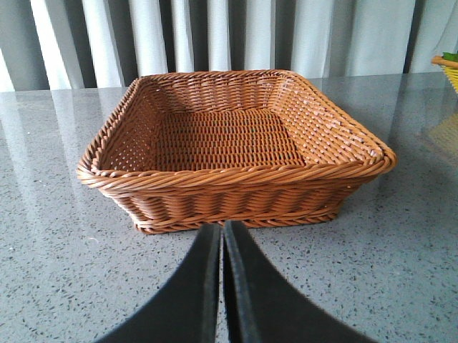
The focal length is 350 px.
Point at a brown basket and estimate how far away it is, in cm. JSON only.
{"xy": [253, 148], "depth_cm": 42.3}
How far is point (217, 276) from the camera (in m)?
0.088
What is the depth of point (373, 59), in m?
0.776
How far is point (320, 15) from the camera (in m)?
0.716
